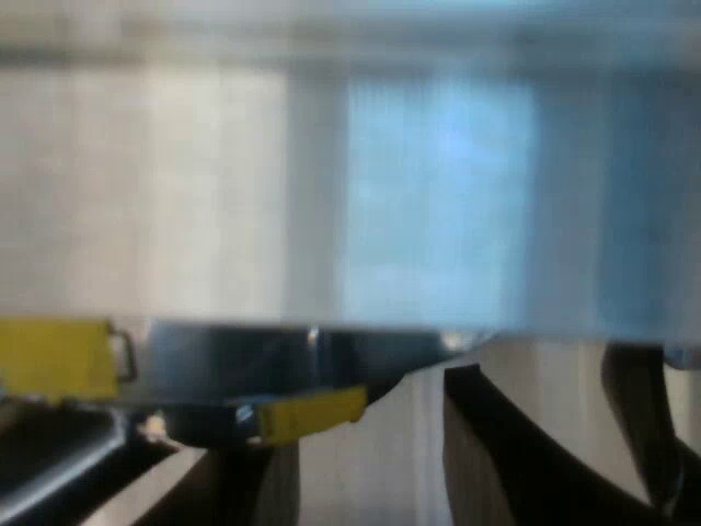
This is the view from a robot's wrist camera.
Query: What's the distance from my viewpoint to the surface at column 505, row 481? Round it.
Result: From the look of it, the surface at column 505, row 481 is 3 in from the camera.
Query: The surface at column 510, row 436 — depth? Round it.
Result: The surface at column 510, row 436 is at a depth of 3 in.
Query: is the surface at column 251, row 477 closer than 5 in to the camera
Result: yes
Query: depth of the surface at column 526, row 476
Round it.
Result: From the lens, the surface at column 526, row 476 is about 3 in away.
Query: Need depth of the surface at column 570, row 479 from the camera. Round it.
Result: Looking through the camera, the surface at column 570, row 479 is about 3 in away.
